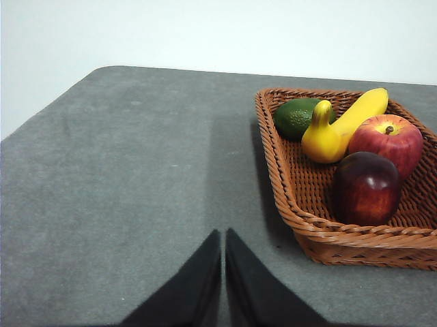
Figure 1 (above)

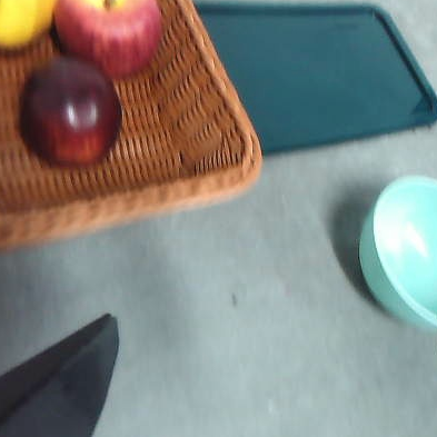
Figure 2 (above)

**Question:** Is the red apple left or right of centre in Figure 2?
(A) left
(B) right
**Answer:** (A)

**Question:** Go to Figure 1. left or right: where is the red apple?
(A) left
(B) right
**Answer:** (B)

